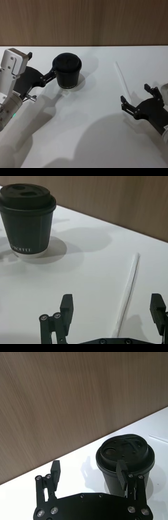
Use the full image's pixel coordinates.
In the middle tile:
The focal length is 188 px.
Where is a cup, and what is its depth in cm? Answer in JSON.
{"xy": [26, 222], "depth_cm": 27.0}
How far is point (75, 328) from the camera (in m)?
0.24
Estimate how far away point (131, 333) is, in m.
0.25
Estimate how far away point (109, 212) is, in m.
0.47
